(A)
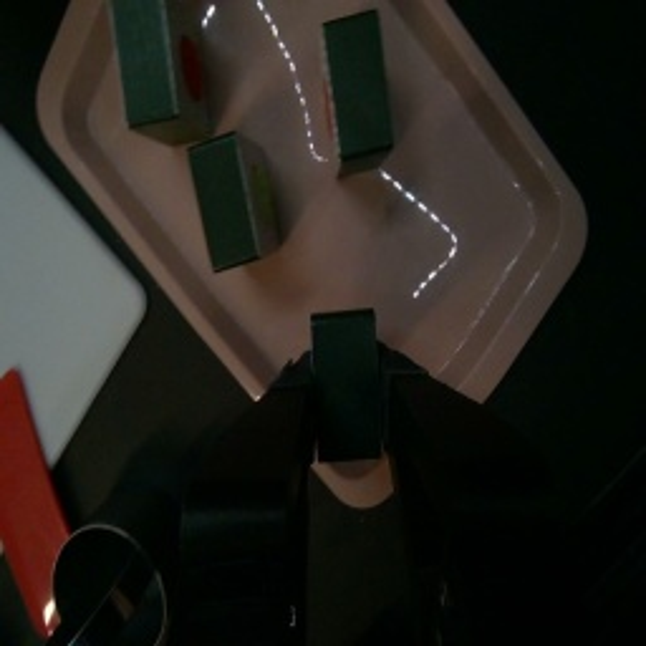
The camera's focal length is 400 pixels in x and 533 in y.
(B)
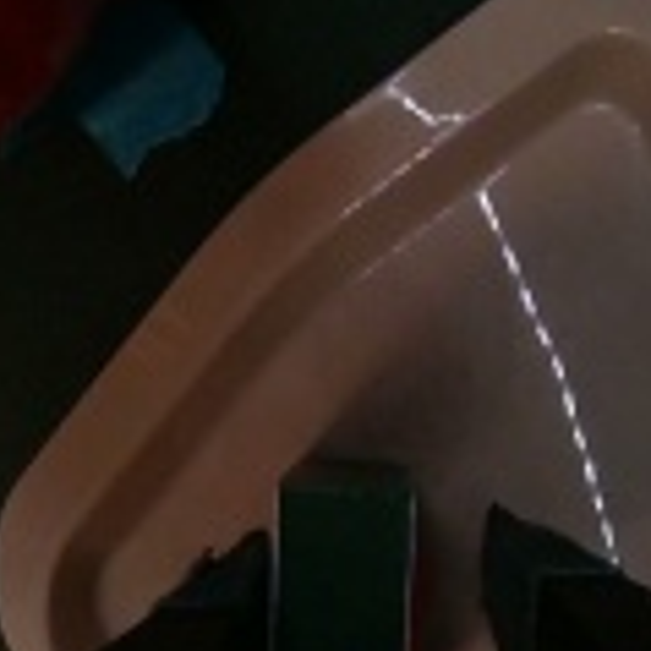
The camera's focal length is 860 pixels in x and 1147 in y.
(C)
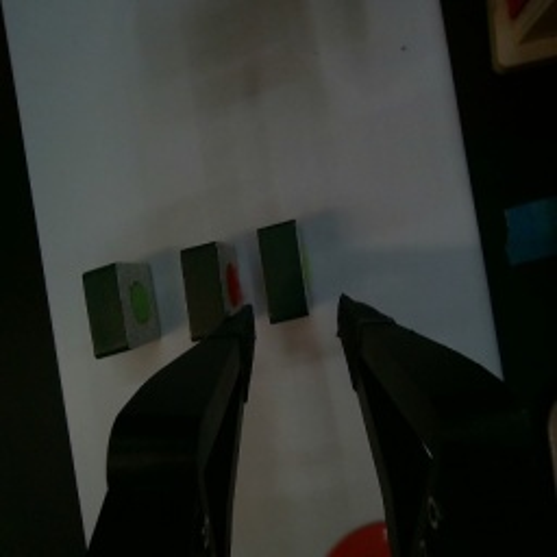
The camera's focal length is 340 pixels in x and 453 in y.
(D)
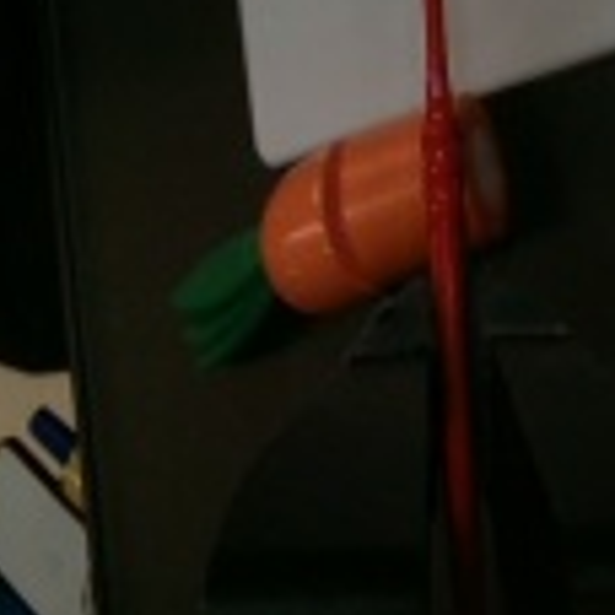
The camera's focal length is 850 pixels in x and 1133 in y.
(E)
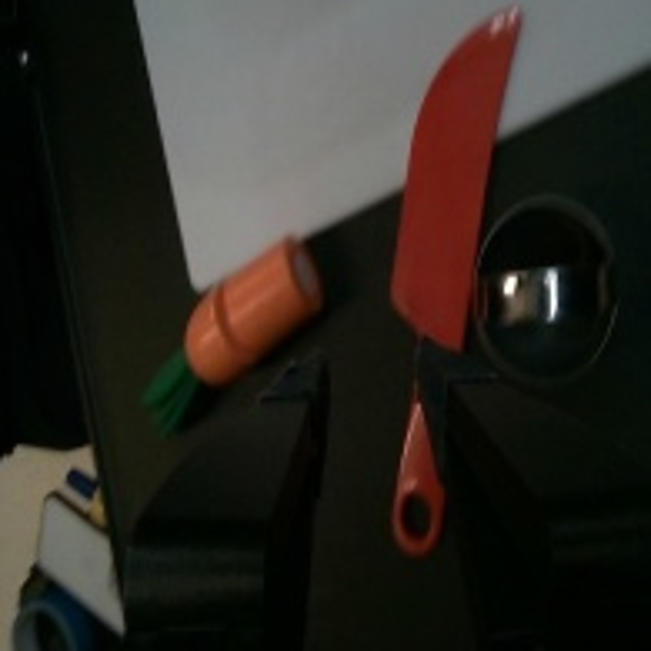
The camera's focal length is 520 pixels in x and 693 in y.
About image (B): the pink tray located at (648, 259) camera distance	15.7 cm
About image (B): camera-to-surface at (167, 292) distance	15.5 cm
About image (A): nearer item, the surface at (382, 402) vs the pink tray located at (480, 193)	the surface at (382, 402)
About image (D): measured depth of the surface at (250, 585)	7.5 cm
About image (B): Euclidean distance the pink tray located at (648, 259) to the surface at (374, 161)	5.2 cm
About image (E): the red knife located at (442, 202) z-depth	24.2 cm
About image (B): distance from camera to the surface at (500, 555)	12.9 cm
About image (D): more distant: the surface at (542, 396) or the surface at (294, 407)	the surface at (294, 407)
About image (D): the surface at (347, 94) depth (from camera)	28.0 cm
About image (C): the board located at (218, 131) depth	20.9 cm
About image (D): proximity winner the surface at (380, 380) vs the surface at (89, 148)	the surface at (380, 380)
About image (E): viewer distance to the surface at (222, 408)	31.4 cm
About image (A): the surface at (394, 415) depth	11.1 cm
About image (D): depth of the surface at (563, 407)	9.4 cm
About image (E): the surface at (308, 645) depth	29.7 cm
